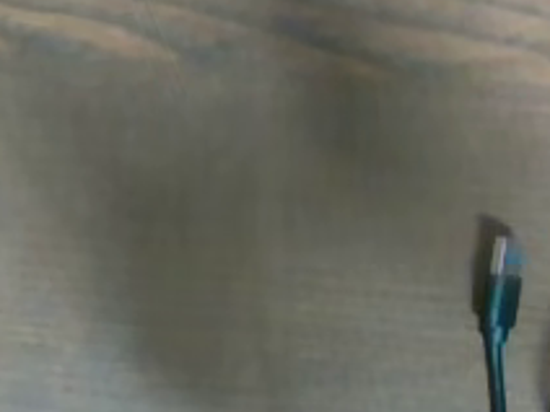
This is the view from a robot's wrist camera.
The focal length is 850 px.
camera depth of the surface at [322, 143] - 30.2 cm
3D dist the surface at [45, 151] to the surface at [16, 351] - 7.0 cm
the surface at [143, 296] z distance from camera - 28.5 cm
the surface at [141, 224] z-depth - 29.2 cm
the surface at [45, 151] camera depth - 29.9 cm
